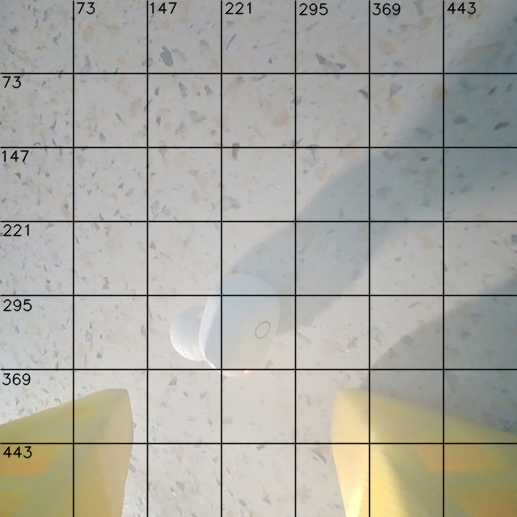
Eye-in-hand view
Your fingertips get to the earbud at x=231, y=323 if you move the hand 0.000m to the left, 0.019m up and 0.005m forward.
